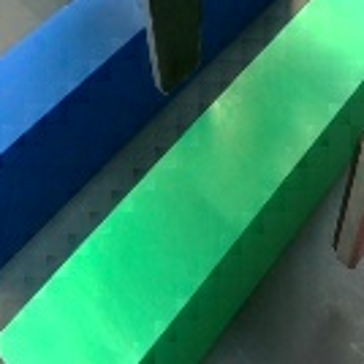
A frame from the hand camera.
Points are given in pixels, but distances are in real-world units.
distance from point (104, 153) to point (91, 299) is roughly 8 centimeters
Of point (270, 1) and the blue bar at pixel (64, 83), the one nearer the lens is the blue bar at pixel (64, 83).
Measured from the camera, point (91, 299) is 13 centimeters away.
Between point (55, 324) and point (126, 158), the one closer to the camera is point (55, 324).
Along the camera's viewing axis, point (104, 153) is 20 centimeters out.
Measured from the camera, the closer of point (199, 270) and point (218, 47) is point (199, 270).
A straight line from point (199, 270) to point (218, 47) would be 12 centimeters long.
